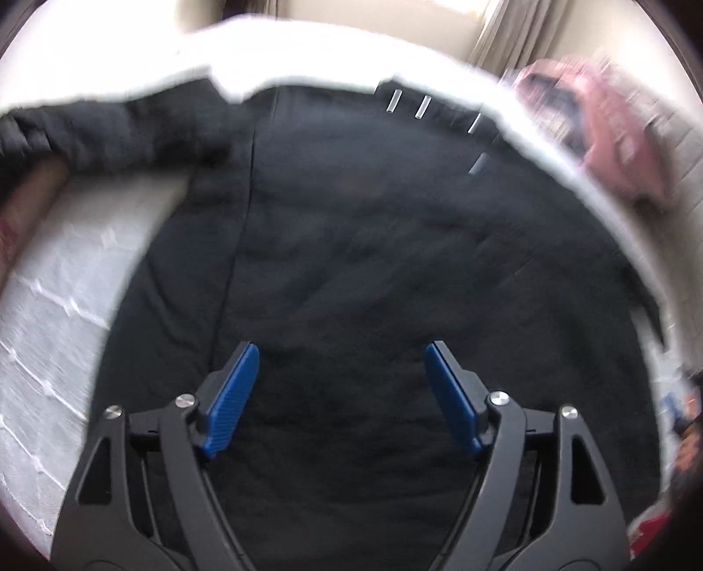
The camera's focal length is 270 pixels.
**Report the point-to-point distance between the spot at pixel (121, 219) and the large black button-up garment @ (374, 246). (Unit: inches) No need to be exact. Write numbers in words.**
Eight inches.

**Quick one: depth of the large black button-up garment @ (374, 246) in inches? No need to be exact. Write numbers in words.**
Seven inches.

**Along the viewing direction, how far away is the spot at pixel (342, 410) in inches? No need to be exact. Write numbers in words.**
Five inches.

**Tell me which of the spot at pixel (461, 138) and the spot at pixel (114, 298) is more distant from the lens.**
The spot at pixel (461, 138).

